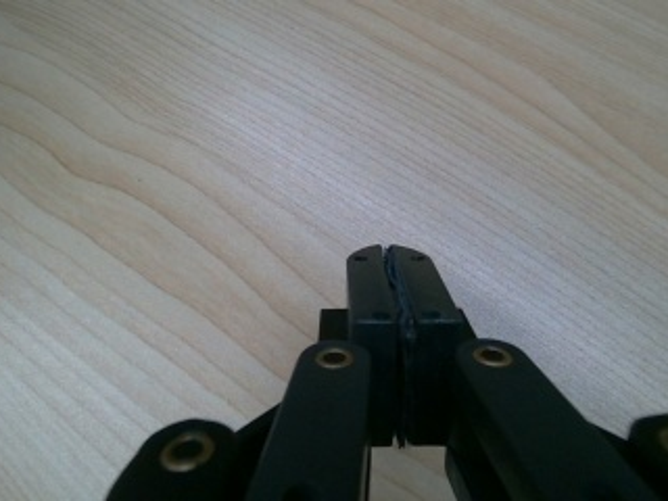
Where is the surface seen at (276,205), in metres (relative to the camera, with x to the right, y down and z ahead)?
(-0.019, -0.015, 0.148)

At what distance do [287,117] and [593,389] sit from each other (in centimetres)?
12.8

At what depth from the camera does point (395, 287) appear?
0.09m

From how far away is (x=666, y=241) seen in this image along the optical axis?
0.14m

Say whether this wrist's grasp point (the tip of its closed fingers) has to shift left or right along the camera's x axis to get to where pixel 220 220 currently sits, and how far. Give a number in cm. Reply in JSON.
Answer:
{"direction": "left", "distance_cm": 4.8}

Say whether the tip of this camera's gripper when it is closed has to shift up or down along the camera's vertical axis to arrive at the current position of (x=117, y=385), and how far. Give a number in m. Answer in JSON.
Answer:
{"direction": "down", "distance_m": 0.030}

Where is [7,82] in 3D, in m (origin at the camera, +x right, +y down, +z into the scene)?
(-0.124, -0.064, 0.174)

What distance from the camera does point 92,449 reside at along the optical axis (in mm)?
124

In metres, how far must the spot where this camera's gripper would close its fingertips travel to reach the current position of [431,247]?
0.04

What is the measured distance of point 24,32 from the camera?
0.18 meters

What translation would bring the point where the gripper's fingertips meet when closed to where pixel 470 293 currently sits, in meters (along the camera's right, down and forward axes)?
(0.029, 0.004, 0.022)

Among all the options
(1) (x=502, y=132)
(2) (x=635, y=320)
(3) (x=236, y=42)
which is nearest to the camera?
(2) (x=635, y=320)

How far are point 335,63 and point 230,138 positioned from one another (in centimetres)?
4.9

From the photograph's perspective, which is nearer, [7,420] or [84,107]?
[7,420]

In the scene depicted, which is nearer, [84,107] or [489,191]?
[489,191]

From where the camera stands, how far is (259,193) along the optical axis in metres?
0.15

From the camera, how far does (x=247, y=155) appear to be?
0.511 feet

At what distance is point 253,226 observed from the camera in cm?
14.6

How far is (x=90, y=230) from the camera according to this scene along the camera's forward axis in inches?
5.85

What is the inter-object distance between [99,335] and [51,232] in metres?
0.04

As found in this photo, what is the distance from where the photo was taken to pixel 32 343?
0.445 ft

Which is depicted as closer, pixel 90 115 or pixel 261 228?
pixel 261 228

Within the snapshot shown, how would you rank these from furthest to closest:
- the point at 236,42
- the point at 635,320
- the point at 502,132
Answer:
the point at 236,42 > the point at 502,132 > the point at 635,320

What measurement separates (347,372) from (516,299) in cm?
8.2

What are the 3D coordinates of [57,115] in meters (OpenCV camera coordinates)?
(-0.101, -0.049, 0.167)

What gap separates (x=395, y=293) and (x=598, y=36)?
0.477ft

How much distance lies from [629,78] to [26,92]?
221 millimetres
